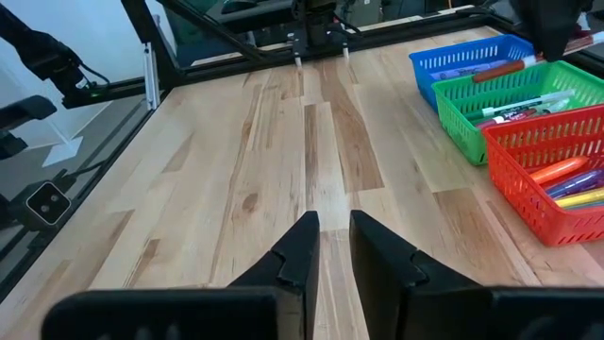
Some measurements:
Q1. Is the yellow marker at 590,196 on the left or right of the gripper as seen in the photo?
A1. Looks like right.

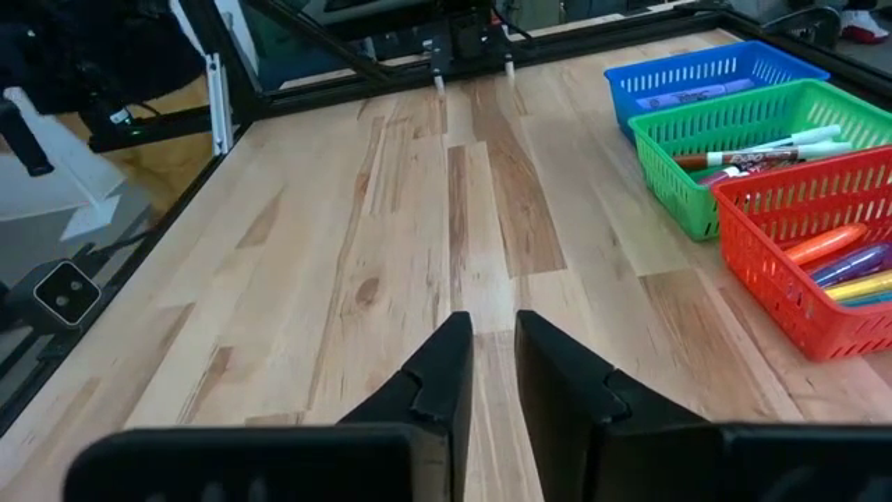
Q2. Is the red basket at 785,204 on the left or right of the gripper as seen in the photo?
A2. Looks like right.

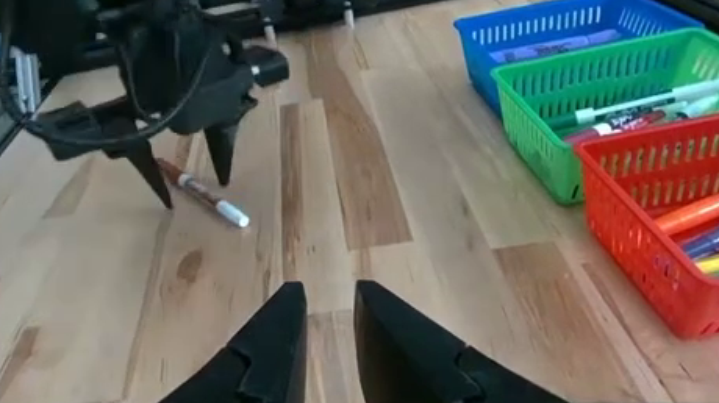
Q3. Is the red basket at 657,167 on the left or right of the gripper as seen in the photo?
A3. Looks like right.

